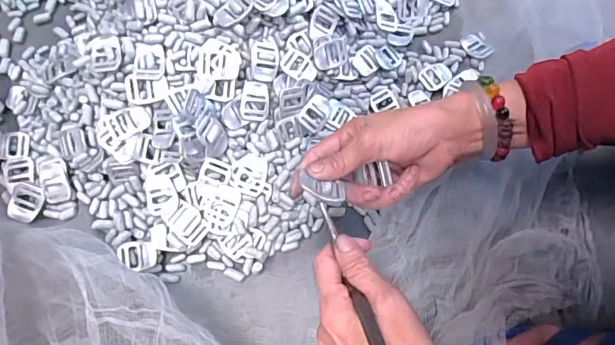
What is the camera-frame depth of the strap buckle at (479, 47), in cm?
53.9
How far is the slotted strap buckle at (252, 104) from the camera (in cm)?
46.2
